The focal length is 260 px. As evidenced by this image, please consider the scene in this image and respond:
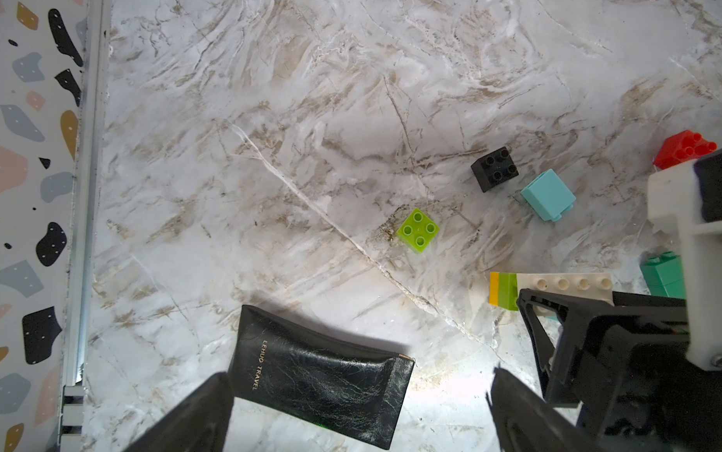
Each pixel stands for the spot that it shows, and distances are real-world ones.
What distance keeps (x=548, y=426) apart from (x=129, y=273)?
370 mm

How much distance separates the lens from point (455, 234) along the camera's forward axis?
0.28 metres

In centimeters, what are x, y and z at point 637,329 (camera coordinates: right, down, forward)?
(13.8, 4.9, 12.9)

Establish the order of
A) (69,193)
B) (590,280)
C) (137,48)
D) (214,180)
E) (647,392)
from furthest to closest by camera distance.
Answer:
(69,193) > (137,48) > (214,180) > (590,280) > (647,392)

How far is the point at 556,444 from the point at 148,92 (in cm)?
42.7

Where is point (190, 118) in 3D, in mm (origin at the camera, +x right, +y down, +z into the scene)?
(-194, -114, 301)

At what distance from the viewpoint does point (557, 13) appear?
308 millimetres

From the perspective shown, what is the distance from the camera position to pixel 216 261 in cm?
28.1

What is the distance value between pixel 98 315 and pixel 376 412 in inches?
12.19

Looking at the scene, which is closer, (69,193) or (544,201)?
(544,201)

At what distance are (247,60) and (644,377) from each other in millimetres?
404

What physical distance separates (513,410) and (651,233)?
13.05 inches

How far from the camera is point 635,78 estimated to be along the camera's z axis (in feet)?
0.97

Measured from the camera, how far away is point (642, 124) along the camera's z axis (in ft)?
0.95

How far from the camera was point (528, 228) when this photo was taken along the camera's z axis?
0.28 metres

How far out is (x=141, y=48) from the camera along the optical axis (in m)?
0.31

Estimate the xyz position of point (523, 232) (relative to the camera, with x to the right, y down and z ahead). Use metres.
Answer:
(0.173, 0.007, 0.279)

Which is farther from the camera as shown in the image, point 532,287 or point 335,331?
point 335,331

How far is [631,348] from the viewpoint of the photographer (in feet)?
0.38

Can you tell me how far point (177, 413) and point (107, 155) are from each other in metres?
0.35

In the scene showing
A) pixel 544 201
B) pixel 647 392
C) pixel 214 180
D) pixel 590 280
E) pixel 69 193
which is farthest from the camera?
pixel 69 193

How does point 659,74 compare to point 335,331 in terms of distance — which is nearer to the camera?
point 335,331

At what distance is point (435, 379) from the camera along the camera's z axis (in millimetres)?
263
